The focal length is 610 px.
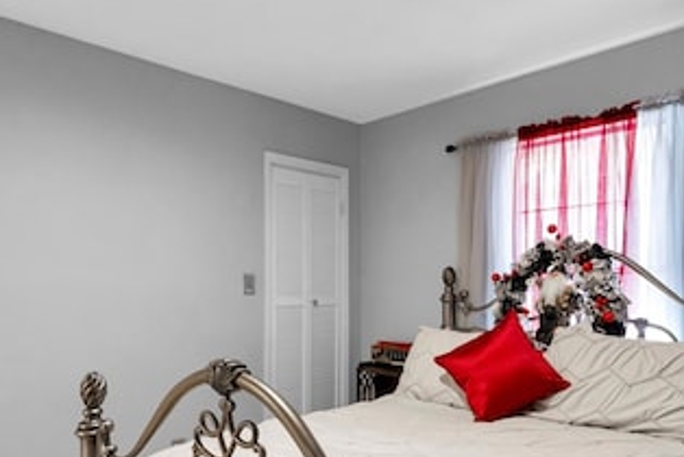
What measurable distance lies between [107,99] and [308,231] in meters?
1.49

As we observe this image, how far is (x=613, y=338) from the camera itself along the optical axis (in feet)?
8.59

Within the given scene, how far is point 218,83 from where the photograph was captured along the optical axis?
147 inches

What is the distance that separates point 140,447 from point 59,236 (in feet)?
4.99

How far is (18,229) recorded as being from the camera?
2.85m

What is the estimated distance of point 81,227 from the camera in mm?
3053

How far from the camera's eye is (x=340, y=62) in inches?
136

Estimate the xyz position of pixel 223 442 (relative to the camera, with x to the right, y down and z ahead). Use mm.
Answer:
(-282, 514, 1387)

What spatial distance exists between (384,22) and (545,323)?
169cm

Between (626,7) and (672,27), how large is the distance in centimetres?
37

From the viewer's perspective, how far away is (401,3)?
280 cm

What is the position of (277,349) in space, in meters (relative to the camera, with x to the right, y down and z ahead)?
(-0.41, 0.80, 3.85)

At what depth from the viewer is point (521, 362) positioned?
2.59 m

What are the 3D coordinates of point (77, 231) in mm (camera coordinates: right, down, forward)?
(-1306, 33, 3034)

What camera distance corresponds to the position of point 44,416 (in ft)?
9.23

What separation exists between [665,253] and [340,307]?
7.00 feet

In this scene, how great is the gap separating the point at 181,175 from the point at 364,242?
149 centimetres

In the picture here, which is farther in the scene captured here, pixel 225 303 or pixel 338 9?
pixel 225 303

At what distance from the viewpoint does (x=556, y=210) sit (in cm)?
334

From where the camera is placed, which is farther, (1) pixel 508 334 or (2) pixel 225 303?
(2) pixel 225 303
